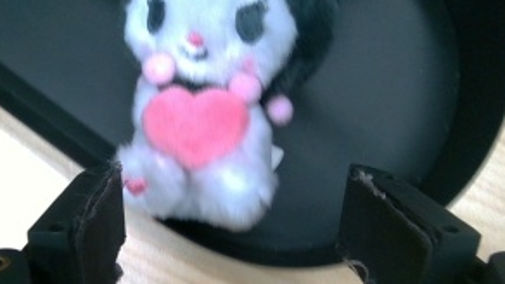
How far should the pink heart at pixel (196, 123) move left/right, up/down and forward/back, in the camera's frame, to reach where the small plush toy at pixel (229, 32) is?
right 0.01 m / up 0.03 m / forward 0.00 m
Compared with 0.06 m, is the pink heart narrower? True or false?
true
